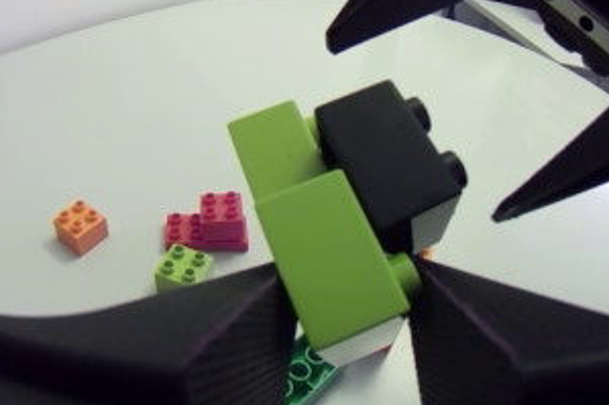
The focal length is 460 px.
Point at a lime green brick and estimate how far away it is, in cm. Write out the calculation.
Location: (343, 279)
Endpoints: (305, 181), (370, 326)
Size in the image = √((370 - 305)² + (326 - 181)²) = 159 px
True size ≈ 3.2 cm
Depth = focal length × true size / size in the image = 460 × 3.2 / 159 = 9.3 cm
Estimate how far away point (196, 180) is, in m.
0.396
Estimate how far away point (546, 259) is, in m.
0.393
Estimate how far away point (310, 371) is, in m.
0.241
